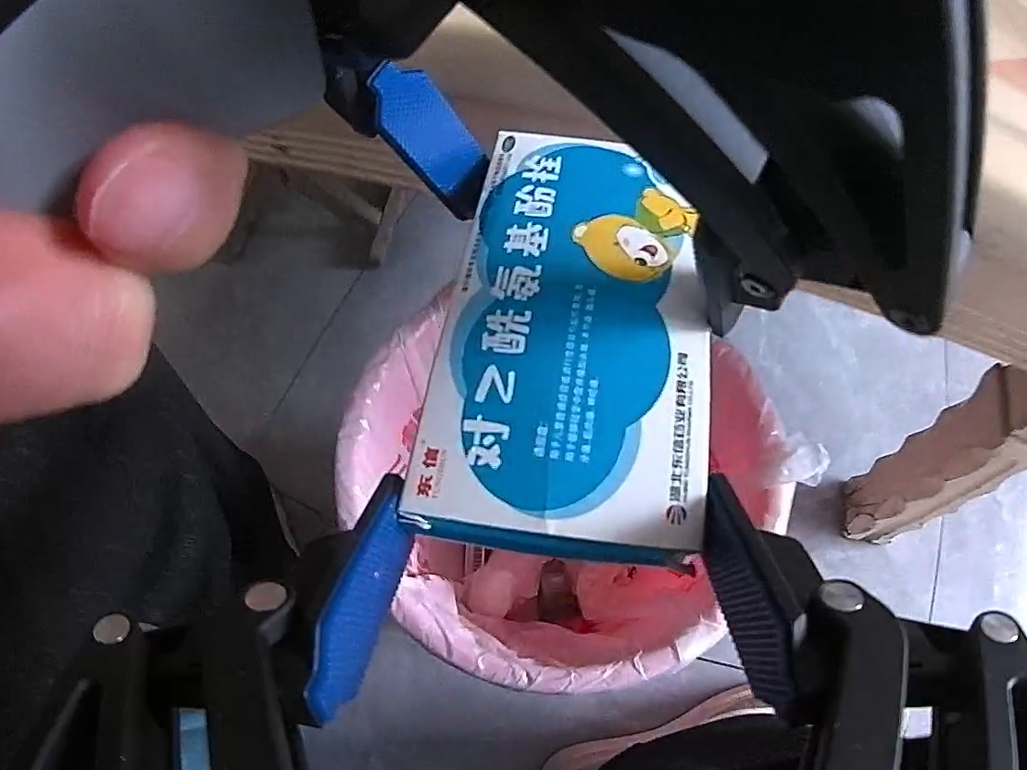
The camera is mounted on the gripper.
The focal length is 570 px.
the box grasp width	5.9cm
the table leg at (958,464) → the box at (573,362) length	41.4cm
